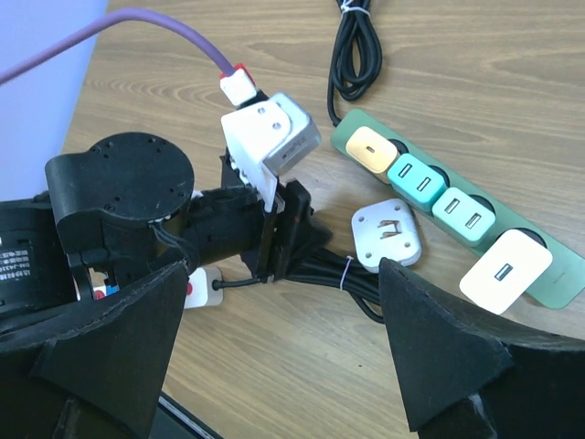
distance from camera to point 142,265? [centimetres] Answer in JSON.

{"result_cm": 22.7}

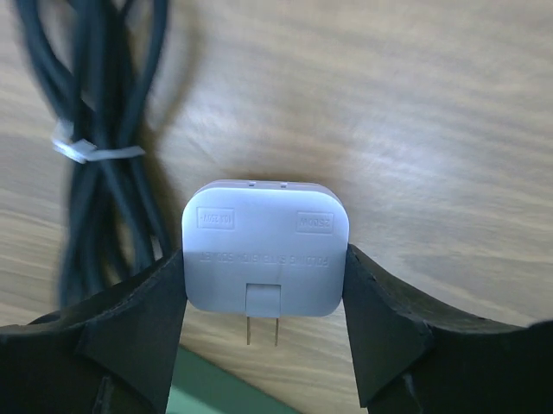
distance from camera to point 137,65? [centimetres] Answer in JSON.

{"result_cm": 15.7}

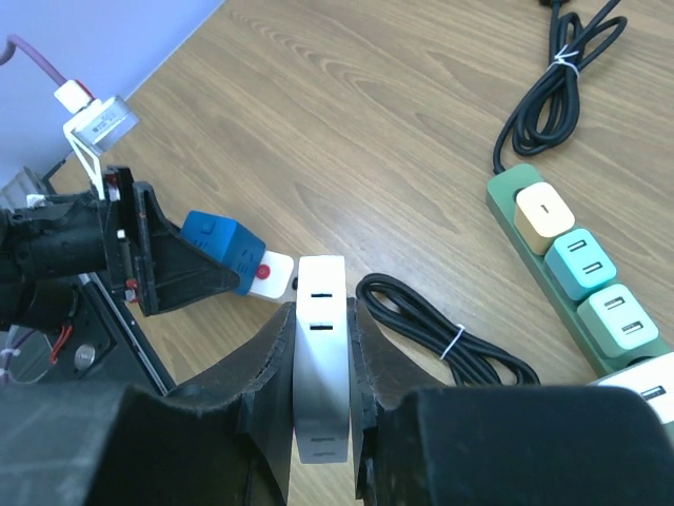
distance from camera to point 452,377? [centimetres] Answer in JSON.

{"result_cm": 35.6}

